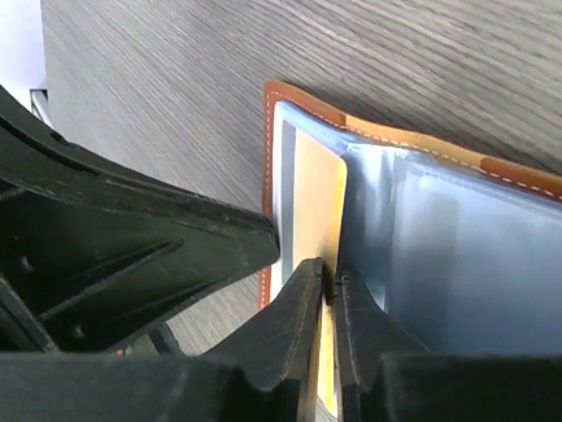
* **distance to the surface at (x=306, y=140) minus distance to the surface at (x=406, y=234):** 0.037 m.
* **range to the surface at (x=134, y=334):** 0.178 m.
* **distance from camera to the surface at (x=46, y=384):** 0.035 m.
